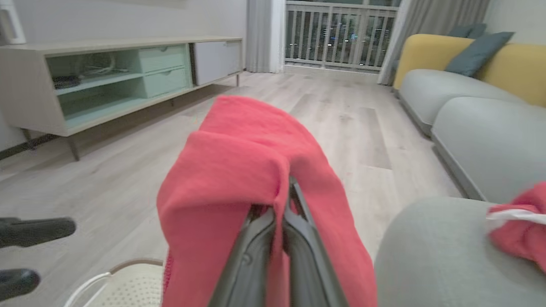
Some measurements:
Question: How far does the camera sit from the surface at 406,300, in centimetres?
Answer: 37.3 centimetres or so.

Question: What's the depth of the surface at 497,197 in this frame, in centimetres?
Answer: Estimated at 83.4 centimetres.

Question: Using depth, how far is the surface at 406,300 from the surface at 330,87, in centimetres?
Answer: ~310.3 centimetres

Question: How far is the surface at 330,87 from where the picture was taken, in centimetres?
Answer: 323.3 centimetres from the camera.

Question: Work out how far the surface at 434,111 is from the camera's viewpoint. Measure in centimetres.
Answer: Maybe 163.5 centimetres.

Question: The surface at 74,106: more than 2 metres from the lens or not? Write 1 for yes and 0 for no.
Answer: 0

